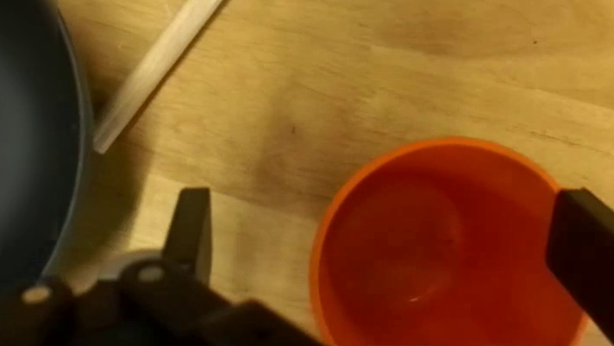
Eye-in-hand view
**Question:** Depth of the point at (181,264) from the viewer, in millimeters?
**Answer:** About 121 mm from the camera.

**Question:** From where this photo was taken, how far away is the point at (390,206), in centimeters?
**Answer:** About 25.5 cm from the camera.

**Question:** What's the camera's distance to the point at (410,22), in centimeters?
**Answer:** Its depth is about 26.3 cm.

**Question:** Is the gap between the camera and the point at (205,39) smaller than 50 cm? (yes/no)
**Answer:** Yes

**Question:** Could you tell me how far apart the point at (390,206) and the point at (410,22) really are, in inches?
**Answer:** Roughly 3.0 in.

